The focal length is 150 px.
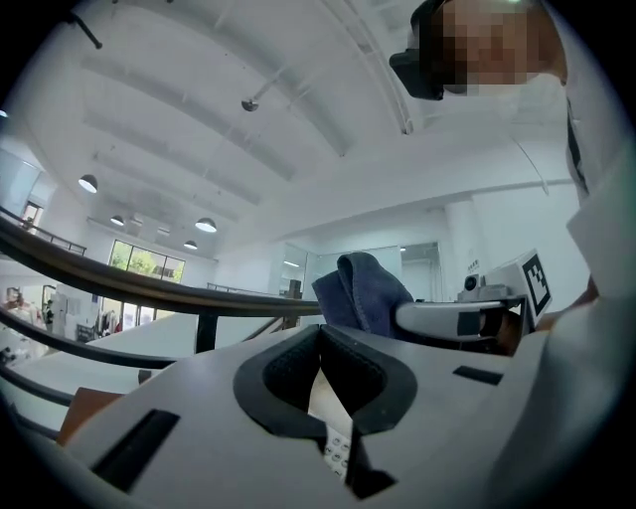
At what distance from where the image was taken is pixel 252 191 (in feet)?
14.683

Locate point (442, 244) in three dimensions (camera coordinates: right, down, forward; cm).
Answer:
(349.8, -32.0, 360.6)

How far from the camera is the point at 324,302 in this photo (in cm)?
14.3

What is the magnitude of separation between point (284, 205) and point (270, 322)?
3144 millimetres

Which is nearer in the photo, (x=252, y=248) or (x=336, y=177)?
(x=336, y=177)

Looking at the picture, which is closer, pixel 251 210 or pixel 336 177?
pixel 336 177

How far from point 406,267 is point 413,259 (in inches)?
14.05

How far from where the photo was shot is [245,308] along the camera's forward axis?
0.483 metres

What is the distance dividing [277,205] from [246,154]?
1676 mm

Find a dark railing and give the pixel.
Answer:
[148,294]

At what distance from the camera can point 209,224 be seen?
144.38 inches

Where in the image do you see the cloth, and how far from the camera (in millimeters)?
[362, 290], 126 millimeters

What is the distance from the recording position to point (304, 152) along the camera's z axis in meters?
3.298

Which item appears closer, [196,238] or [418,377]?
[418,377]

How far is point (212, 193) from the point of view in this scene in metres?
4.100

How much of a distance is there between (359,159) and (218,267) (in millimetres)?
6580

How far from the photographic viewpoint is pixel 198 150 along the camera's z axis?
269.6 cm

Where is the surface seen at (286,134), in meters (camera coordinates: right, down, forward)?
(-0.765, -2.731, 2.820)

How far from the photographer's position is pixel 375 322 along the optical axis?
116mm
